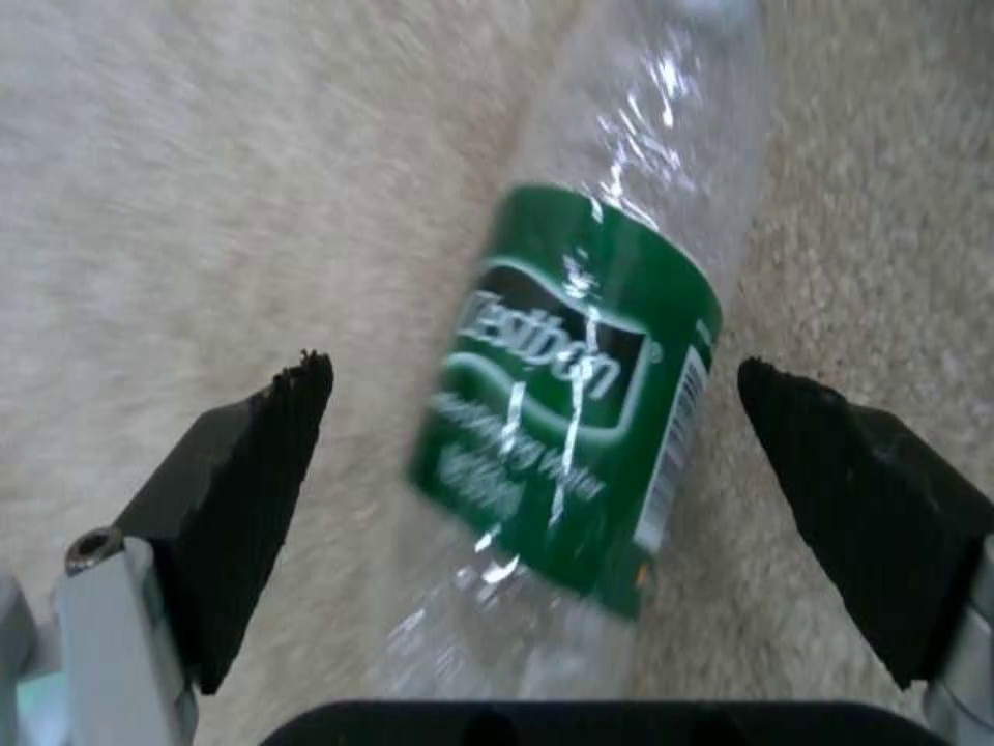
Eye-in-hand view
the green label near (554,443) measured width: 5.9 cm
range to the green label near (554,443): 10.9 cm
